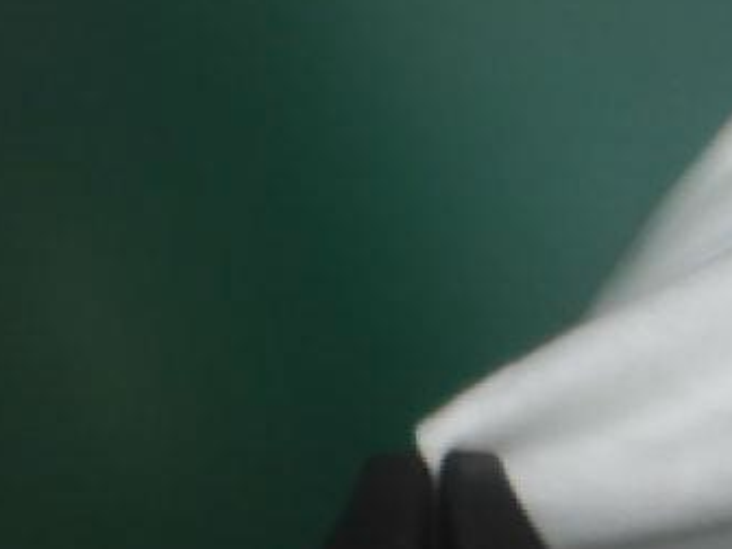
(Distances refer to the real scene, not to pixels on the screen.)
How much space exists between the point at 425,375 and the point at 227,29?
196mm

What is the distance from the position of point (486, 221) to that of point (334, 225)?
0.067m

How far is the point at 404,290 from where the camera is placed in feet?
1.467

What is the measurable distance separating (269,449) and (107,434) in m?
0.073

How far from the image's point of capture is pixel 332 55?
0.491m

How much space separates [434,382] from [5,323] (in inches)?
7.89

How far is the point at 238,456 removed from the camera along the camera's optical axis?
1.463 ft

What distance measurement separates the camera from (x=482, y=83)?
1.524 ft

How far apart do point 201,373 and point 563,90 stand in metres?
0.195

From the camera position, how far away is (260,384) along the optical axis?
45.3 centimetres

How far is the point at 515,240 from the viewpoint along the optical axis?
1.443 feet

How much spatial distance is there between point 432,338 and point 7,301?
19.9 centimetres

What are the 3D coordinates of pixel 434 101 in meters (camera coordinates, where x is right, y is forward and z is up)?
(0.030, 0.469, 0.076)

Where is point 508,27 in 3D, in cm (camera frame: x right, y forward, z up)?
(6.3, 46.9, 10.9)

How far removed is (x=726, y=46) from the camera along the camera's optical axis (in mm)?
438

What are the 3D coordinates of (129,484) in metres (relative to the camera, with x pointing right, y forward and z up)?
(-0.097, 0.456, -0.087)

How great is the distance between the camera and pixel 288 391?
0.449m

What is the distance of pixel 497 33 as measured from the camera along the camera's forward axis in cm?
47.0
